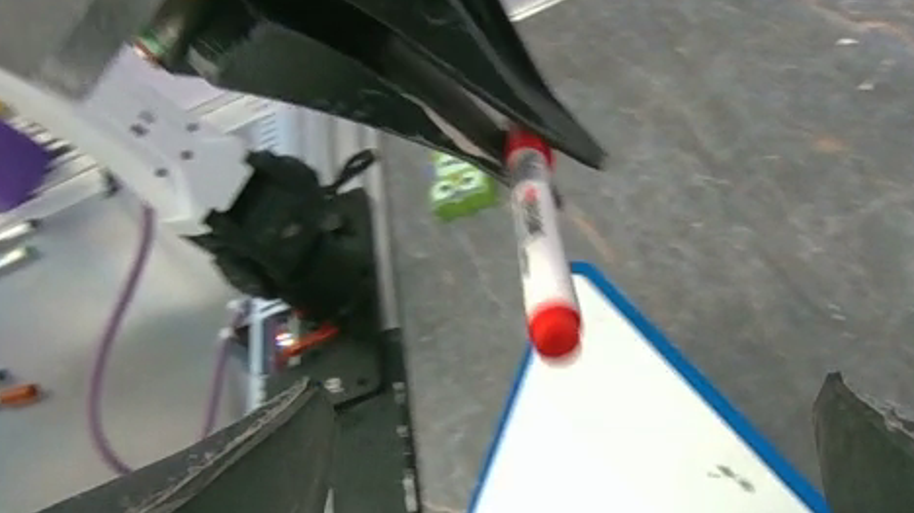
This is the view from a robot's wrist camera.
From the fingertips, how far forward (along the gripper axis) is the red marker cap located at x=555, y=322? Reply in plain English. Still 1.9 centimetres.
sideways move needed to align with the red marker cap located at x=555, y=322? Reply in plain English. That's 0.4 centimetres to the left.
